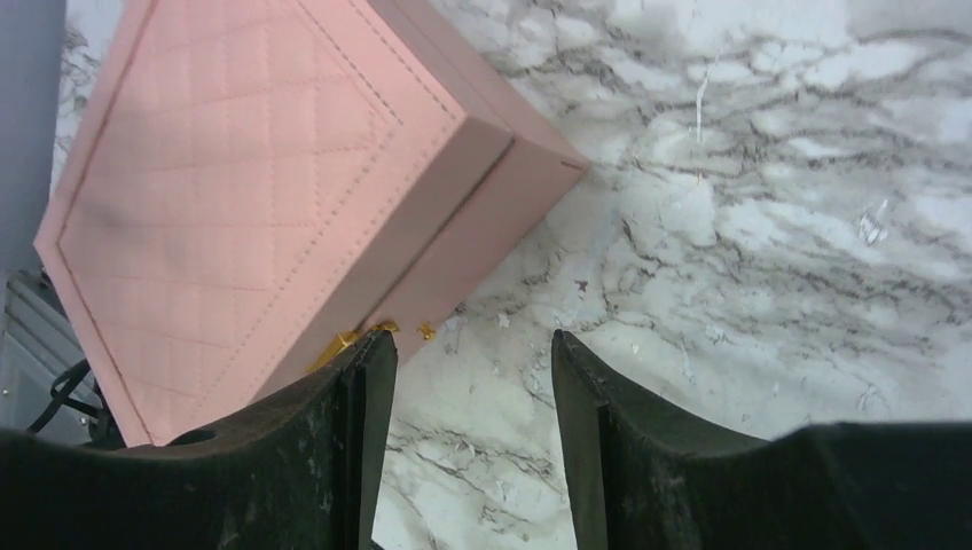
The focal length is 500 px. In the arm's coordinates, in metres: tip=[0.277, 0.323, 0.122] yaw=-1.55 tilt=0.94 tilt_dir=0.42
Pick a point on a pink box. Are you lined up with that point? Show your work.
Pink box: at (315, 169)
Going straight down, the gripper lands at: (579, 309)
Offset right in the image ≈ -0.053 m
Offset up in the image ≈ 0.054 m
Image right, in the arm's axes = (cos(yaw), sin(yaw)) = (cos(-1.55), sin(-1.55)) = (0.021, -1.000)
Image up, in the arm's axes = (-sin(yaw), cos(yaw)) = (1.000, 0.021)
Move = offset right × image right + offset up × image up = -0.053 × (0.021, -1.000) + 0.054 × (1.000, 0.021) = (0.053, 0.054) m
Goal = tip + move = (0.277, 0.323) + (0.053, 0.054) = (0.330, 0.377) m
Distance to move = √(0.053² + 0.054²) = 0.076 m
Lined up (within 0.02 m)? 0.076 ≥ 0.02, so no
